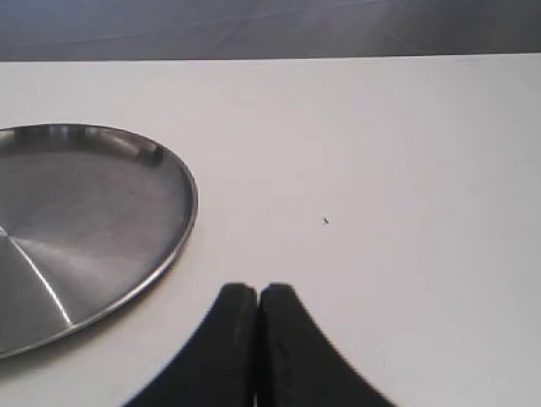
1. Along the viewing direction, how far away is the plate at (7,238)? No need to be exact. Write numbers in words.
forty-one centimetres
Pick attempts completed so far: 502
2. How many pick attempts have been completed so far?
502 pick attempts
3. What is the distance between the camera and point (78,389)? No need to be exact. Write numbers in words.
thirty-one centimetres
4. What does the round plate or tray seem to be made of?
It seems to be made of shiny metal, perhaps stainless steel.
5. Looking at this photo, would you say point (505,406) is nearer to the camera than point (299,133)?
yes
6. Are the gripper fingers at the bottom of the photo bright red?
No, the gripper fingers are black.
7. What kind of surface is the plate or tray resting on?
A plain white tabletop
